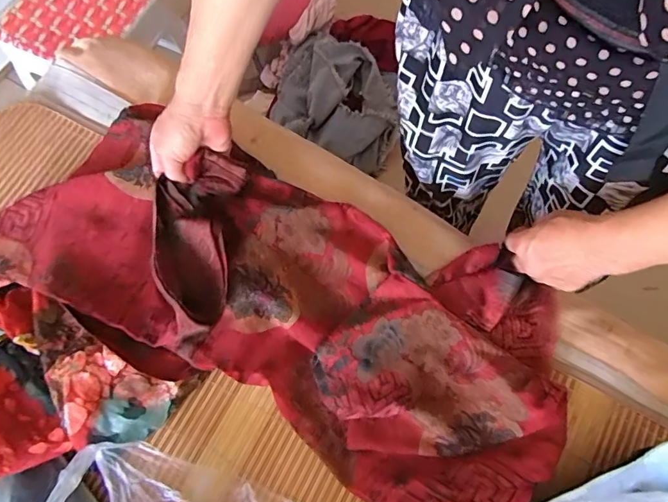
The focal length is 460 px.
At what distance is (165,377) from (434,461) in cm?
27.0

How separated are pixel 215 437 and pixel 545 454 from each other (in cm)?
31.8

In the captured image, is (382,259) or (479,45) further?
(382,259)

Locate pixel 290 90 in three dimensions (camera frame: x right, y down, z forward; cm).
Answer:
(-9.7, -37.1, 106.8)

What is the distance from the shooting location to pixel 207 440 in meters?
0.461

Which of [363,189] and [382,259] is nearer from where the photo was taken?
[382,259]

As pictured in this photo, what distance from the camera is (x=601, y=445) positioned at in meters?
0.439

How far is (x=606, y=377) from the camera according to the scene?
454 millimetres

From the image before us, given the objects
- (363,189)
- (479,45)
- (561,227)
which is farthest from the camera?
(363,189)

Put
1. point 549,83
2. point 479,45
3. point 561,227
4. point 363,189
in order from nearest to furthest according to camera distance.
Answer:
1. point 479,45
2. point 549,83
3. point 561,227
4. point 363,189

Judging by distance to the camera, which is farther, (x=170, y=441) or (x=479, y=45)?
(x=170, y=441)

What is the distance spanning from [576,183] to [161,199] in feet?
1.357

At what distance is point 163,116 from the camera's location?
0.445m

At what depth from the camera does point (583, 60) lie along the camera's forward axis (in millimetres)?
267

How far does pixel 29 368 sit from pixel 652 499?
0.549 meters

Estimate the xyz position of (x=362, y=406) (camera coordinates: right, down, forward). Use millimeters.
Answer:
(28, 146, 426)

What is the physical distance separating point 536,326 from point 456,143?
0.694ft

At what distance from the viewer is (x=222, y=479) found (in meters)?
0.428

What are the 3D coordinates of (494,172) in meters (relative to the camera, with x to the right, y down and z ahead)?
(0.193, -0.094, 0.538)

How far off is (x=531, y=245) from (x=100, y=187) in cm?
44.5

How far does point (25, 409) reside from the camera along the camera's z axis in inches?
17.19

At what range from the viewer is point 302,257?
0.504 m

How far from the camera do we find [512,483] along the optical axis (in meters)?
0.394
